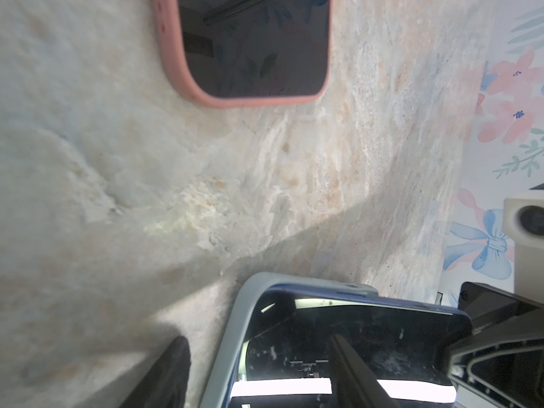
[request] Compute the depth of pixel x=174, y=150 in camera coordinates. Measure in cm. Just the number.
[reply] 7.8
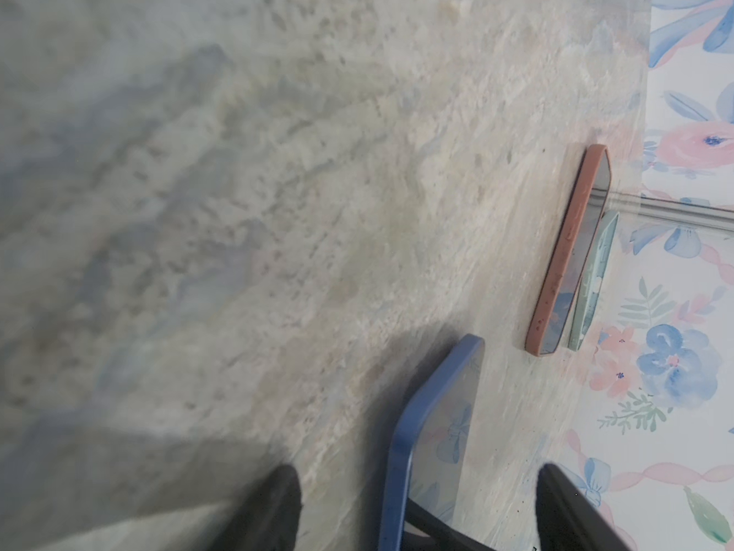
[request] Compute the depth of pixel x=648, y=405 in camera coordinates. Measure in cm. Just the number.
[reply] 67.3
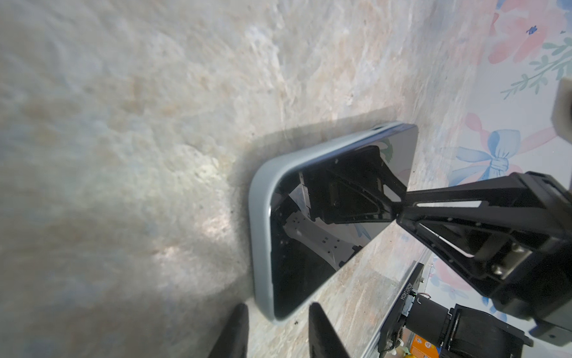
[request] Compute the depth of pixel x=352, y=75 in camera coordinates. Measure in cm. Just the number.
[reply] 11.8
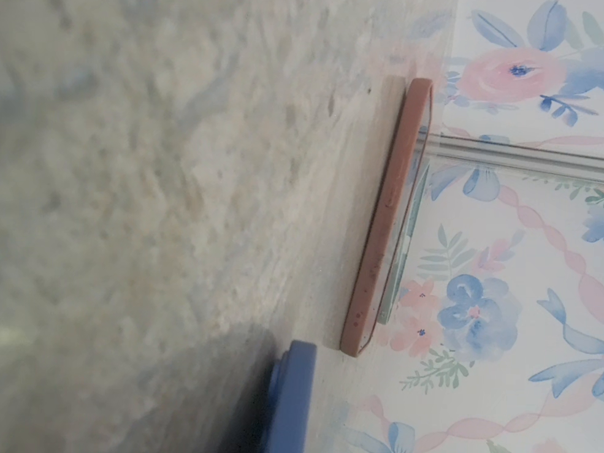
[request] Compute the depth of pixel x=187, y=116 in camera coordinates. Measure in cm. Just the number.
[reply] 5.6
